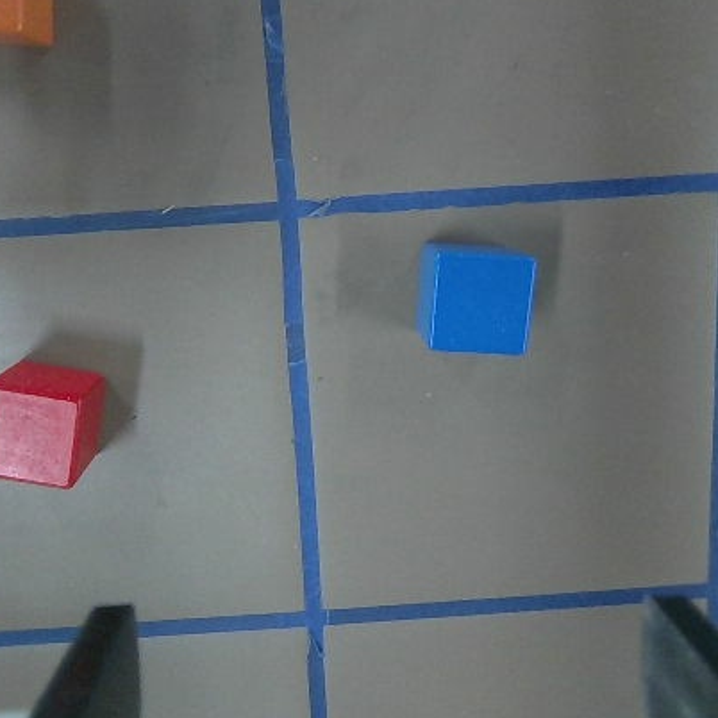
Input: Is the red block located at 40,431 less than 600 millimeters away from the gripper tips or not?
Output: Yep
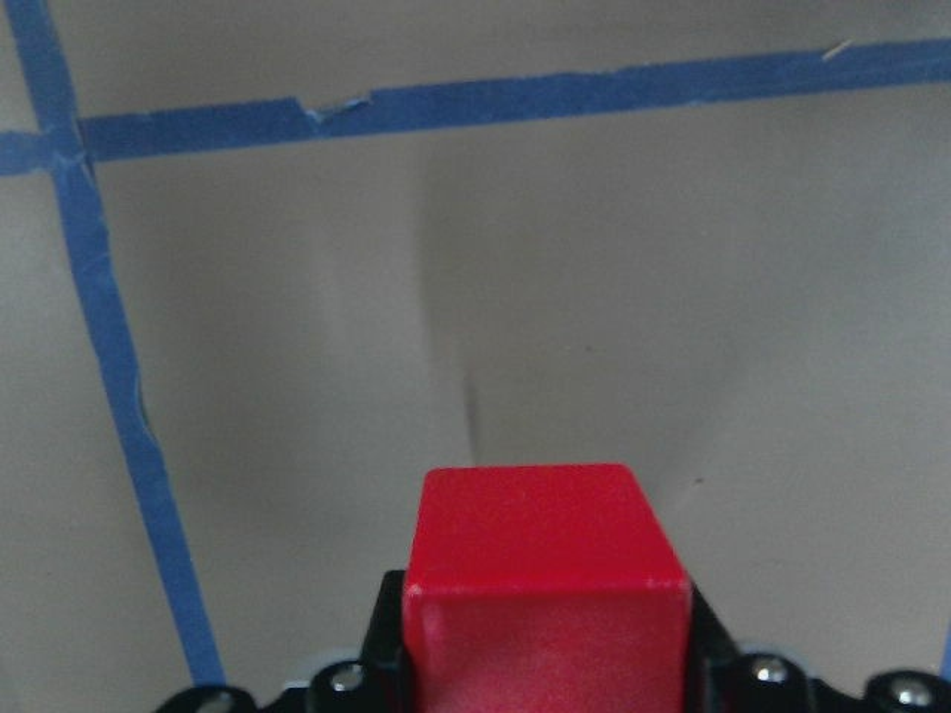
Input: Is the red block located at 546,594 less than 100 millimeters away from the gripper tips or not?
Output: Yep
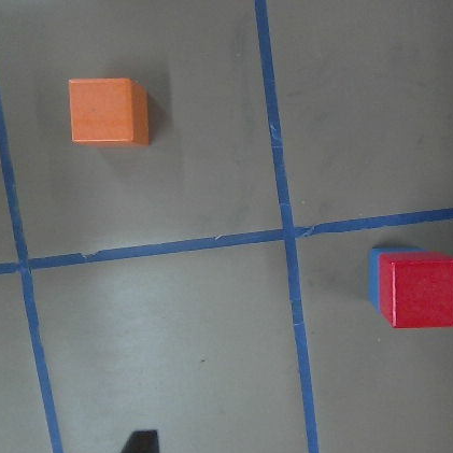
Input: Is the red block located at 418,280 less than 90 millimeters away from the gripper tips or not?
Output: Nope
